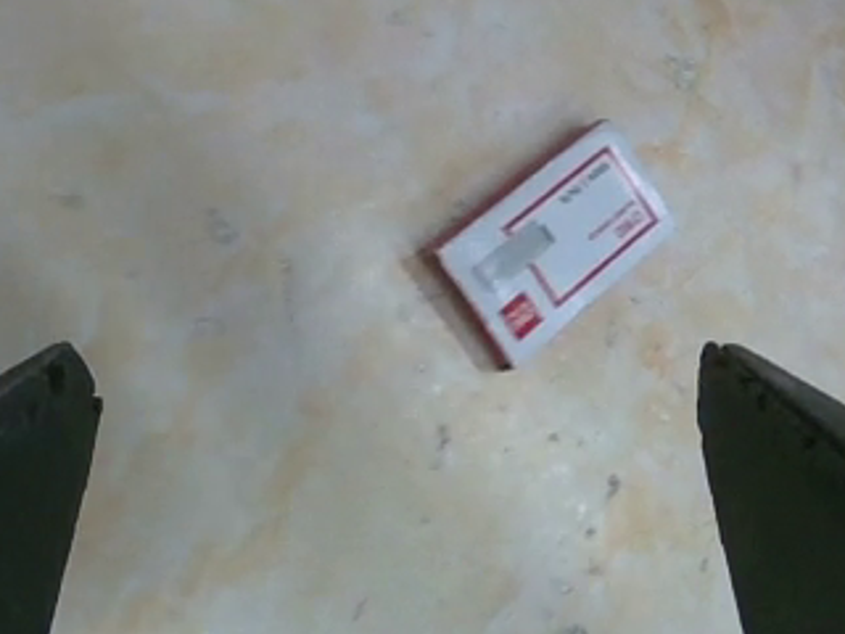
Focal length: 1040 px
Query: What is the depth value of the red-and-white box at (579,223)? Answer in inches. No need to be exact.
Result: 11 in
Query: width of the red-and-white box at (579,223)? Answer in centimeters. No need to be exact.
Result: 4 cm
